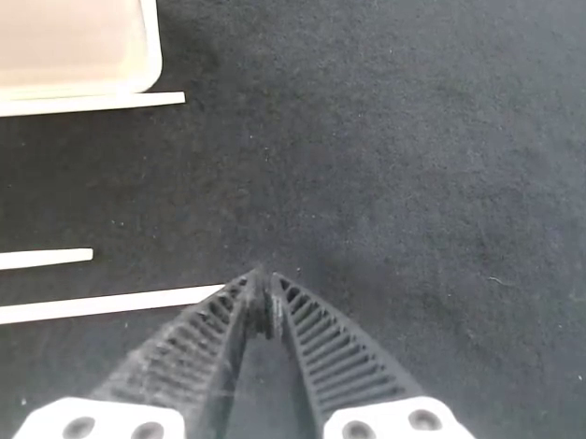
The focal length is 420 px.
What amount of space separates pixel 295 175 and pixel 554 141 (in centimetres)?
12.1

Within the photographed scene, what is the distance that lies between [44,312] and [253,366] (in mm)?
77

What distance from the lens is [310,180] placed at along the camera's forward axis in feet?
0.586

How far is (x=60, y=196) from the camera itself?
165 mm

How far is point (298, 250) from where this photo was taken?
0.169m

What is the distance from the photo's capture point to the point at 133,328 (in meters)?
0.153

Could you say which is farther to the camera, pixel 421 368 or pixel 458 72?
pixel 458 72

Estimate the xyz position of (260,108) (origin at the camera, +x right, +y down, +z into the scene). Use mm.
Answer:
(-14, -49, 188)

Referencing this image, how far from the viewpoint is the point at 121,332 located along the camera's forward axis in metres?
0.152

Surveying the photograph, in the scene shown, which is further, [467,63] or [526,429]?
[467,63]

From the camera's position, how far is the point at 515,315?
17.1cm

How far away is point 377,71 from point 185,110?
0.295 ft

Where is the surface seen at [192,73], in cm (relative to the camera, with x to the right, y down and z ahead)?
(-4.5, -6.6, 19.1)

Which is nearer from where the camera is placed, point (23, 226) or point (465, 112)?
point (23, 226)

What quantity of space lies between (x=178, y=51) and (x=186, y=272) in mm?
103

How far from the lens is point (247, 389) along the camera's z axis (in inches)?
5.94

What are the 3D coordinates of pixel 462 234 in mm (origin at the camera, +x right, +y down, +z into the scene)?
(71, 6, 178)

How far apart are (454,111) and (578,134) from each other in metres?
0.059

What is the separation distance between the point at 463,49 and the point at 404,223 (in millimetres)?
95

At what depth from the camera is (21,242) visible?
0.520 ft

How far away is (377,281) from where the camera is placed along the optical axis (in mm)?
169
